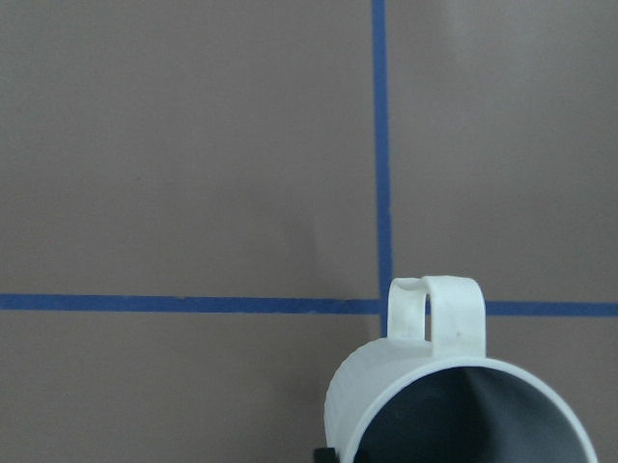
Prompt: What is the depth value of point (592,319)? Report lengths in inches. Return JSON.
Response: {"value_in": 10.7}

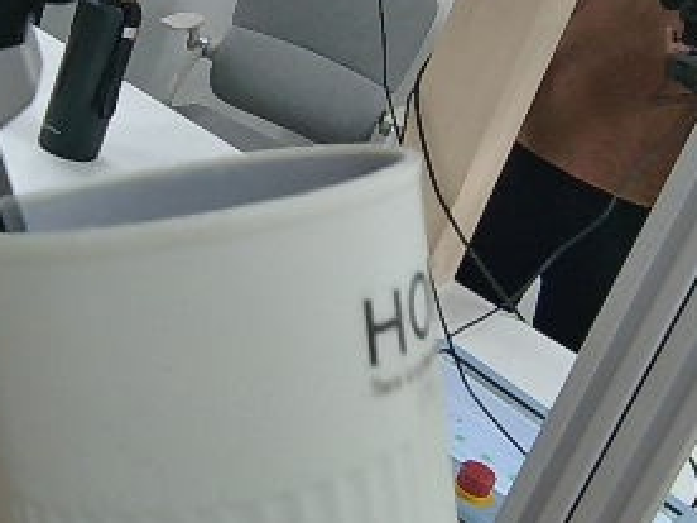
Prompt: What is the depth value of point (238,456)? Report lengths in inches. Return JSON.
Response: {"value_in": 7.7}

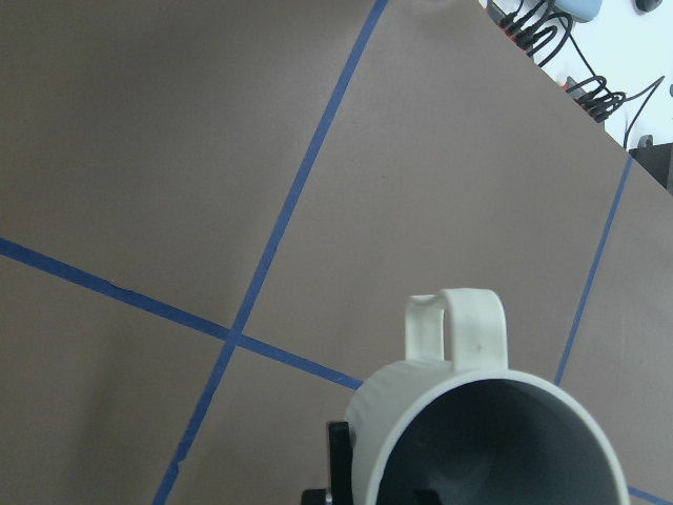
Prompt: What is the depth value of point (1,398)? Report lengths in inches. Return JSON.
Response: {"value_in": 12.6}

